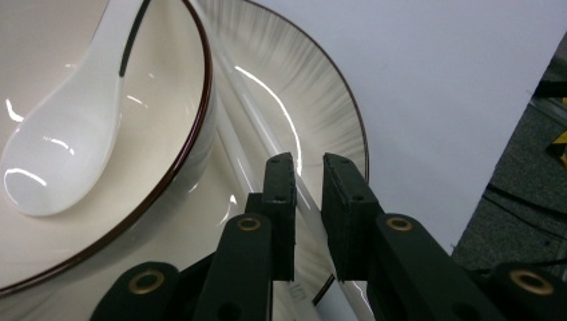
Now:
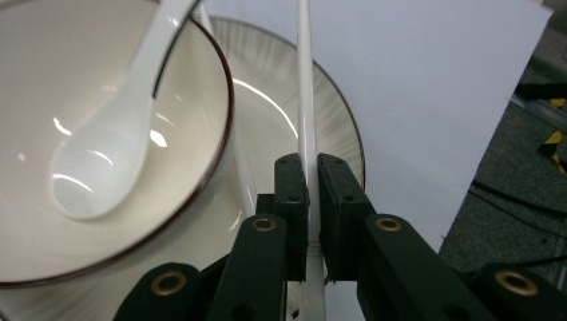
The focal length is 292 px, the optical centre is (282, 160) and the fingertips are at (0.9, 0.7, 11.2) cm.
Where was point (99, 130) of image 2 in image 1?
[58, 114]
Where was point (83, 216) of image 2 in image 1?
[39, 213]
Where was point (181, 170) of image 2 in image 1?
[159, 161]
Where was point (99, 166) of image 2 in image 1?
[58, 156]
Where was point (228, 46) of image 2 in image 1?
[219, 23]
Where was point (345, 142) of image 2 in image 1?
[347, 135]
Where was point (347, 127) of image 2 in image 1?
[349, 119]
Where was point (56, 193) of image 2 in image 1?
[9, 188]
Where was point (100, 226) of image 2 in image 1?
[61, 225]
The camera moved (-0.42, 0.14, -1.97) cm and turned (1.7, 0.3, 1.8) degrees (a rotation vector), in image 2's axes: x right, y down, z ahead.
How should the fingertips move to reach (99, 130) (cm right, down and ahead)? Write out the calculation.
In image 1: (58, 114)
Lens distortion: small
With the camera's turn undone = (58, 114) rotated by (-1.7, -0.3, -1.8) degrees = (55, 130)
Disparity in x = 55 − 99 = -44 px
Pixels from centre = 55 − 282 = -227 px
Depth = (focal length × move right − pixels from centre × move ahead) ÷ disparity = (292 × (-0.42) − (-227) × (-1.97)) ÷ (-44) = (-122.64 − 447.19) ÷ (-44) = -569.83 ÷ (-44) = 13.0 cm
Right of the camera = (x − centre x) × depth ÷ focal length = (99 − 282) × 13.0 ÷ 292 = -8.1 cm
Down from the camera = (y − centre y) × depth ÷ focal length = (130 − 160) × 13.0 ÷ 292 = -1.3 cm
From the fingertips = (right, down, depth) − fingertips = (-8.1, -1.3, 13.0) − (0.9, 0.7, 11.2) = (-9.0, -2.0, 1.8) cm
Between the fingers? no
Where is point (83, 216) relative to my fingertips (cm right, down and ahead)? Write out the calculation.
In image 1: (39, 213)
Lens distortion: small
With the camera's turn undone = (39, 213) rotated by (-1.7, -0.3, -1.8) degrees = (37, 230)
Disparity in x = 37 − 83 = -46 px
Pixels from centre = 37 − 282 = -245 px
Depth = (focal length × move right − pixels from centre × move ahead) ÷ disparity = (292 × (-0.42) − (-245) × (-1.97)) ÷ (-46) = (-122.64 − 482.65) ÷ (-46) = -605.29 ÷ (-46) = 13.2 cm
Right of the camera = (x − centre x) × depth ÷ focal length = (83 − 282) × 13.2 ÷ 292 = -9.0 cm
Down from the camera = (y − centre y) × depth ÷ focal length = (216 − 160) × 13.2 ÷ 292 = 2.5 cm
From the fingertips = (right, down, depth) − fingertips = (-9.0, 2.5, 13.2) − (0.9, 0.7, 11.2) = (-9.9, 1.8, 2.0) cm
Between the fingers? no
